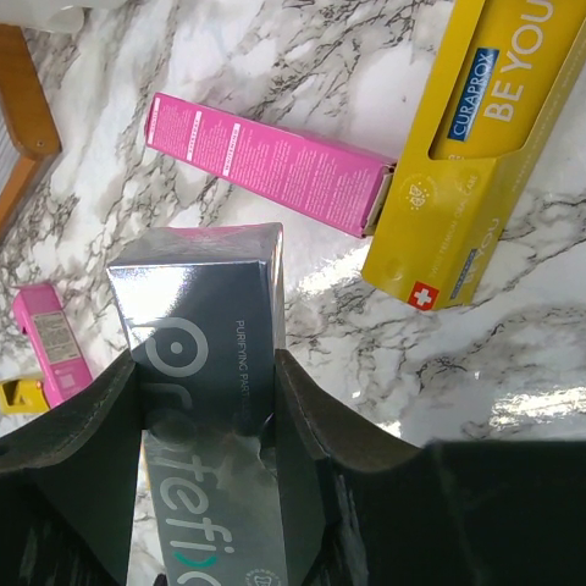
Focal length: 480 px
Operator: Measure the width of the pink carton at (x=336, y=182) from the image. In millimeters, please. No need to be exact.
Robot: 31
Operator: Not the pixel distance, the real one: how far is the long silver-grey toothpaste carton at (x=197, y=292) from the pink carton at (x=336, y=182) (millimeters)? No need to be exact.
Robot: 115
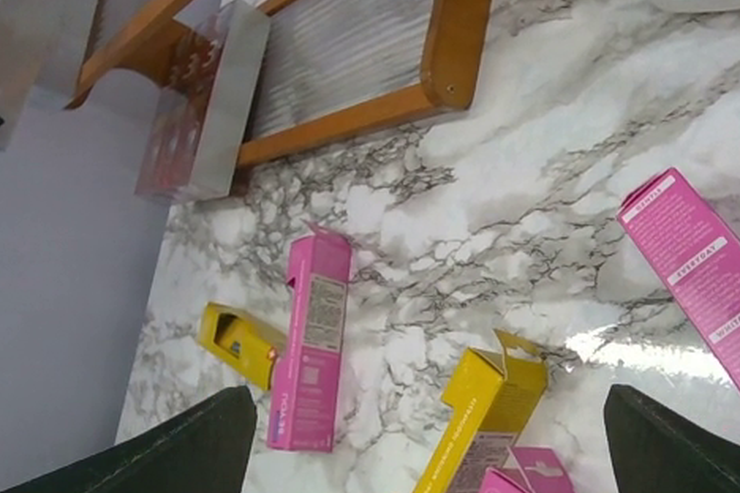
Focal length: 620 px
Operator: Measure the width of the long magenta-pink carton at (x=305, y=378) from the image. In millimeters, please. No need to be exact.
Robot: 40
